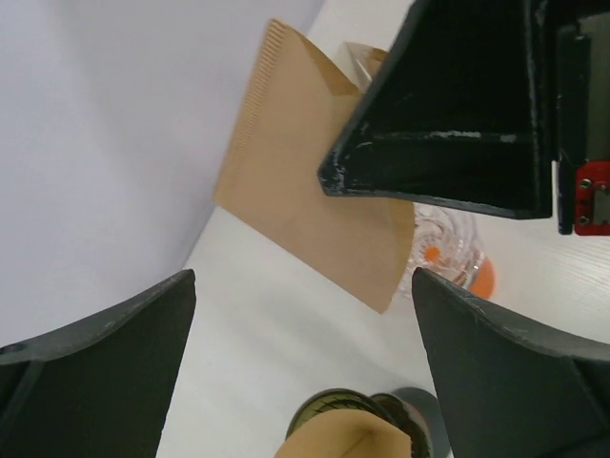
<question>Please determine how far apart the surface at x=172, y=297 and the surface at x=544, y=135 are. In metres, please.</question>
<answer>0.115</answer>
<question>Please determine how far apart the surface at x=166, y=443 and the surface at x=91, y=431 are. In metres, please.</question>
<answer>0.676</answer>
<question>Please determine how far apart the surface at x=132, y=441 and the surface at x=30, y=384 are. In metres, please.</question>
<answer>0.045</answer>
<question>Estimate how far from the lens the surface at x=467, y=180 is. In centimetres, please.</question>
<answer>11.5</answer>
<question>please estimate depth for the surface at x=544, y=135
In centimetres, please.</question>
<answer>8.8</answer>
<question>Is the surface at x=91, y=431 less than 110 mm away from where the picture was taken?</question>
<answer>Yes</answer>
